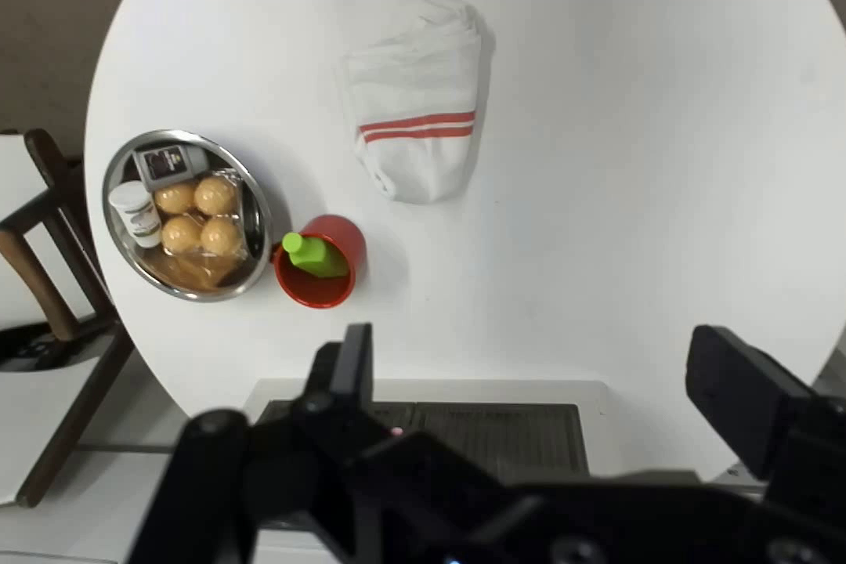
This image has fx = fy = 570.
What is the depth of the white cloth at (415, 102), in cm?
58.8
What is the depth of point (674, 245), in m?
0.631
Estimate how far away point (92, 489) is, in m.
1.074
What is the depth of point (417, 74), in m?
0.577
